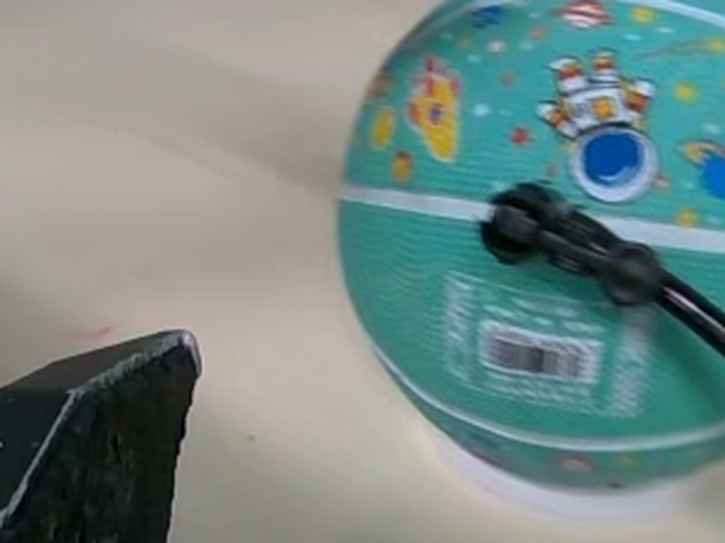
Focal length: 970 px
* **spatial distance the surface at (598, 391) to the surface at (389, 109) (millimeters):** 102
* **spatial distance the surface at (401, 214) to the surface at (566, 320) (millimeters):** 56
* **spatial distance the surface at (455, 428) to the surface at (500, 423) (millimeters):** 21
* **sensor-to-surface at (566, 320) distance (millimeters):** 248
* **the surface at (500, 423) depth from viewpoint (millimeters):** 272
* **depth of the surface at (455, 428) (millimeters):** 290
* **lens-to-surface at (598, 391) distance (millimeters):** 253
* **the surface at (389, 109) range from camera (millimeters):** 283
